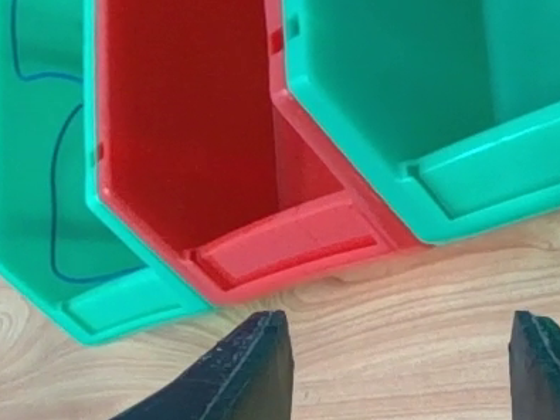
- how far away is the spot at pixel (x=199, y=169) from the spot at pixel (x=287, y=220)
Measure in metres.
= 0.069
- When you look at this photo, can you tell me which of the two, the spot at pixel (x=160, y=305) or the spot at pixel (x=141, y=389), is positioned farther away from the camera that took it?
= spot at pixel (x=141, y=389)
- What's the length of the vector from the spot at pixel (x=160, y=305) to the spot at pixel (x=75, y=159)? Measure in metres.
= 0.112
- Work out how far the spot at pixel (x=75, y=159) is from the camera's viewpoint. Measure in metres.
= 0.473
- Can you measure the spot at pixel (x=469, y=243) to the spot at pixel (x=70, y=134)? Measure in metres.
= 0.245
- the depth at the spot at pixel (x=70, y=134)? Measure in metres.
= 0.474
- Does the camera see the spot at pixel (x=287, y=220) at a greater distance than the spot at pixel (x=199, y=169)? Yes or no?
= No
